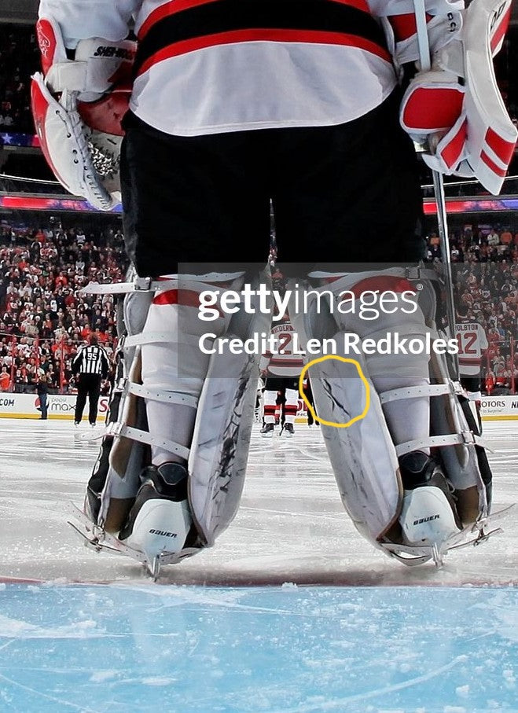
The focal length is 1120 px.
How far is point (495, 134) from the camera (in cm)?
240.1
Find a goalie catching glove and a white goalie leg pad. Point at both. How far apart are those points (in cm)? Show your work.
Goalie catching glove: pixel (82, 111), depth ~ 262.3 cm
White goalie leg pad: pixel (194, 409), depth ~ 242.6 cm
Gap in the image plane ~ 74.3 cm
Depth gap = 262.3 - 242.6 = 19.7 cm
Distance = sqrt(gap in the image plane**2 + depth gap**2) = sqrt(74.3**2 + 19.7**2) = 76.9 cm
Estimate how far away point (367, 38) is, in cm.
244.7
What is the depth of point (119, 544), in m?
2.397
